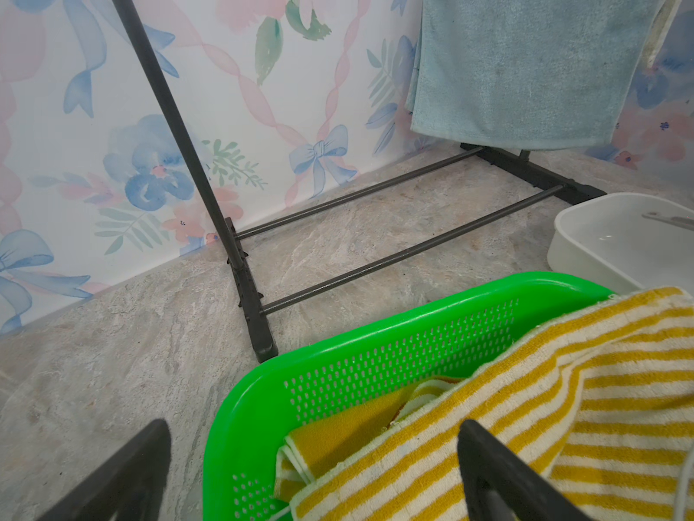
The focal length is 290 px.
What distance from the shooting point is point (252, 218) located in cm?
59.6

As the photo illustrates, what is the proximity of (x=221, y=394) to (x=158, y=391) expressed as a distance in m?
0.084

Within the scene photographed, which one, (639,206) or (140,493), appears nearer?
(140,493)

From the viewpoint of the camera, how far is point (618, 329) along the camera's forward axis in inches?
9.79

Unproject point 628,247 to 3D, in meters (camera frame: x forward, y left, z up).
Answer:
(0.458, -0.399, 0.017)

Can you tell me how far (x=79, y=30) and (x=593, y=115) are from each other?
0.677m

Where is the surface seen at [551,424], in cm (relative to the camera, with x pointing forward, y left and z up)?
(23.2, -15.1, -11.5)

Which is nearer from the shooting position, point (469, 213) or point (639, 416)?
point (639, 416)

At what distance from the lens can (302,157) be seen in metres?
0.598

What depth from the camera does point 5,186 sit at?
356mm

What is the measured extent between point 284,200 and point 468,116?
37.5 centimetres

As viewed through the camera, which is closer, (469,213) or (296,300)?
(296,300)

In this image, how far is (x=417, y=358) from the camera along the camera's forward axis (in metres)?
0.294

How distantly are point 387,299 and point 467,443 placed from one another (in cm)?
33.1

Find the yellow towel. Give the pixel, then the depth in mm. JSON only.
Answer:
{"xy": [585, 406], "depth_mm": 260}

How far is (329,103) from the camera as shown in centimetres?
57.6

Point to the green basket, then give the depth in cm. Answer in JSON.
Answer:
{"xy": [369, 352], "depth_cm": 27.1}

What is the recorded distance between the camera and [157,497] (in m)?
0.079

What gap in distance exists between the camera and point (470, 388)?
9.45 inches
